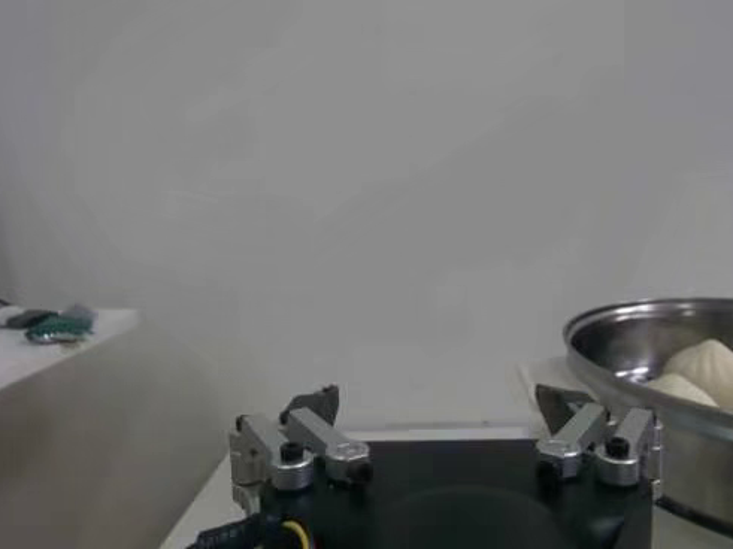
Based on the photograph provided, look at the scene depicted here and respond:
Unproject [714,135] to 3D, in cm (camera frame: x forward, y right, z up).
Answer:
(59.2, 45.1, 18.1)

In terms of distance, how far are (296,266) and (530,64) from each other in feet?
1.323

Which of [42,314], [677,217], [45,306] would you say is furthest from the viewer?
[45,306]

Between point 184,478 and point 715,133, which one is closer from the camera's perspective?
point 715,133

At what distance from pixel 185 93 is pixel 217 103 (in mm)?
42

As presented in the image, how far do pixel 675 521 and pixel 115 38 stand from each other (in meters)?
0.767

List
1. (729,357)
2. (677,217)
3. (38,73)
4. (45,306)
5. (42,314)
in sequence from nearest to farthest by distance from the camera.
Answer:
(729,357) → (42,314) → (677,217) → (38,73) → (45,306)

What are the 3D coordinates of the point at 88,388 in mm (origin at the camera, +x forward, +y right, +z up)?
(755, -405, -167)

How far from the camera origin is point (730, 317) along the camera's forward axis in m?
0.453

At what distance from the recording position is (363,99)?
0.633 metres

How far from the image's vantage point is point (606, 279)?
2.112 ft

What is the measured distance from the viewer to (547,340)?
0.670 metres

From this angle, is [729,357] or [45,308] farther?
[45,308]

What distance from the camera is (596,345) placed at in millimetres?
440

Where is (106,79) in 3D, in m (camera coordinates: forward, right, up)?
(0.663, -0.332, 0.250)

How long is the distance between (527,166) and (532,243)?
10.3 centimetres

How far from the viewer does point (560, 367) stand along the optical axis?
14.84 inches

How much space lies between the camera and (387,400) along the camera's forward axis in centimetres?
71.2

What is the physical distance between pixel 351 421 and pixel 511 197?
39.2 centimetres

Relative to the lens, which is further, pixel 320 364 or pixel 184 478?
pixel 184 478

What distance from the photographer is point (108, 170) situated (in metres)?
0.688

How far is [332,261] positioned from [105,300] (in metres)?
0.329

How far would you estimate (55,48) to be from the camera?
2.169 feet
